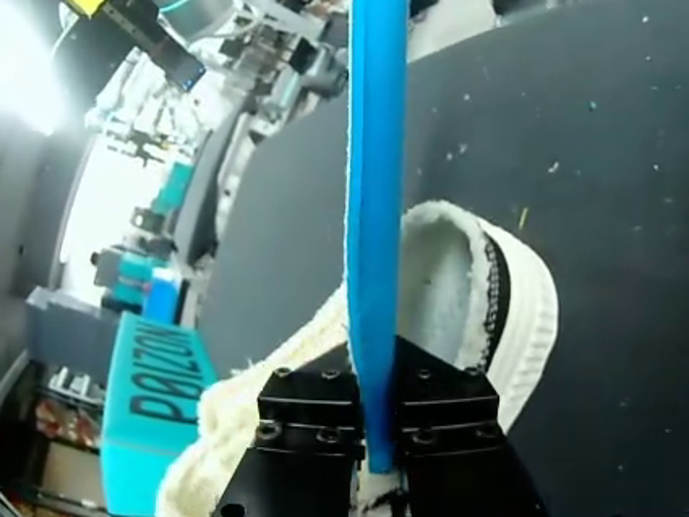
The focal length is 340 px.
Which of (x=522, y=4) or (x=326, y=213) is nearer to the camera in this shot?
(x=326, y=213)

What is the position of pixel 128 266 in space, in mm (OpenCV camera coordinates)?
(-1205, 77, 1640)

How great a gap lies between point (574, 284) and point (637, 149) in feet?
0.208

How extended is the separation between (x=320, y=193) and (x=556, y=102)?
23.2 cm

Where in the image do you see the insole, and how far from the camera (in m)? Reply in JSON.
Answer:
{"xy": [378, 112], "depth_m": 0.065}

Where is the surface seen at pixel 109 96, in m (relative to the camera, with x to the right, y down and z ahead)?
(-0.977, -0.608, 1.028)

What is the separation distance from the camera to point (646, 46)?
0.089 meters

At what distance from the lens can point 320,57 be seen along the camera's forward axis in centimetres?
206.5

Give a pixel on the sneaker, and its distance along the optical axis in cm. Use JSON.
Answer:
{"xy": [496, 308], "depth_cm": 9.6}

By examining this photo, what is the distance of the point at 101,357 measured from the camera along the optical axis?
53.93 inches

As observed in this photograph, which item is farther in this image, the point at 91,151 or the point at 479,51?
the point at 91,151

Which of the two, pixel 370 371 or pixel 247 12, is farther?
pixel 247 12

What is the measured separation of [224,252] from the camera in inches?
23.73

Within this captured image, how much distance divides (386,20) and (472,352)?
3.62 inches

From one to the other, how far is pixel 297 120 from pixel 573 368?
0.464 meters

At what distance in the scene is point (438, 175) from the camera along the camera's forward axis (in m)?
0.196

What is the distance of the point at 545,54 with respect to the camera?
0.143 m

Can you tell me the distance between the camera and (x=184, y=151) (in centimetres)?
287.8

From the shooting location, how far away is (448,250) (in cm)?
12.6
